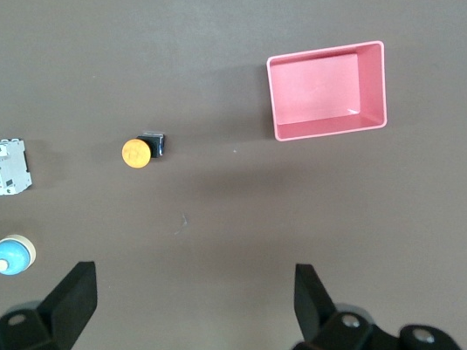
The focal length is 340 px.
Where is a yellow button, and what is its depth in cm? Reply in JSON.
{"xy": [136, 152], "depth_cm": 44.1}
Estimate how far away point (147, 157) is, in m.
0.441
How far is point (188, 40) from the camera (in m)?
0.483
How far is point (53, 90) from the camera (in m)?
0.506
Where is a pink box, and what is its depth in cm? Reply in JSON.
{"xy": [328, 91], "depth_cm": 49.1}
